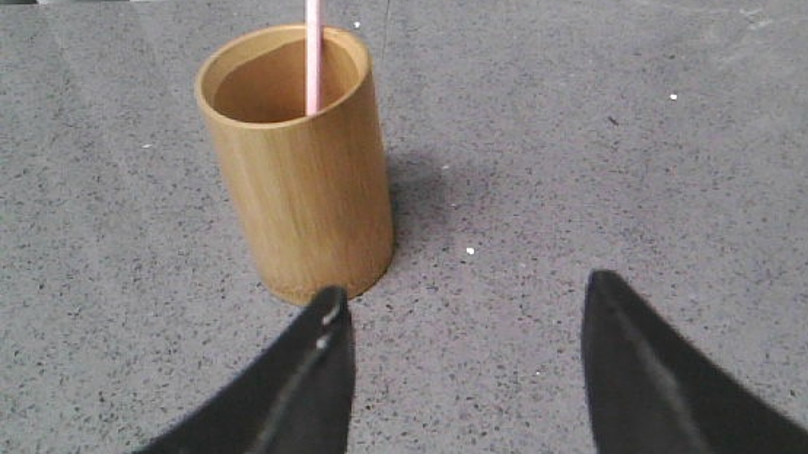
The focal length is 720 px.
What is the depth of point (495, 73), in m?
0.55
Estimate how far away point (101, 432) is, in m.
0.34
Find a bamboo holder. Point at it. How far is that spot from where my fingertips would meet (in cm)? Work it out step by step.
Where the fingertips would meet: at (480, 333), depth ≈ 11.7 cm
Bamboo holder: at (307, 181), depth ≈ 32.3 cm
Forward = object depth - fingertip depth = 32.3 - 11.7 = 20.6 cm
Right of the fingertips ≈ -7.3 cm
Down from the fingertips ≈ -1.2 cm
Straight-line distance = √(forward² + right² + down²) = √(20.6² + (-7.3)² + (-1.2)²) = 21.9 cm
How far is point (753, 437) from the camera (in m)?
0.07
